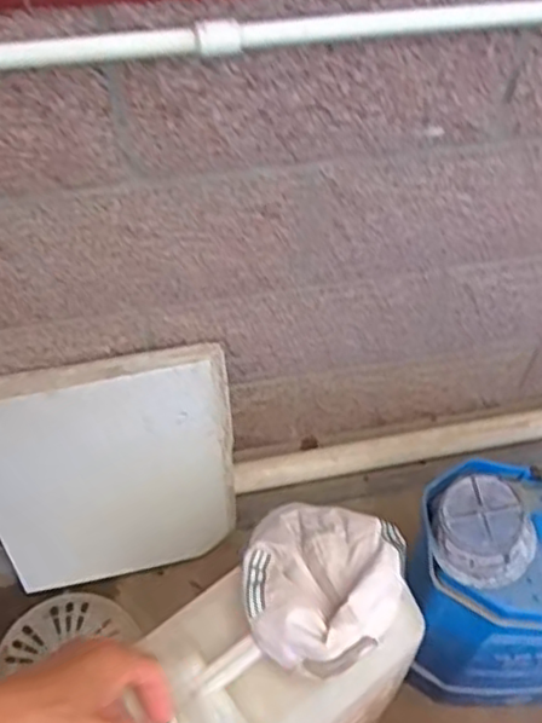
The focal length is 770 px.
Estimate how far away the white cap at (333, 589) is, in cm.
85.9
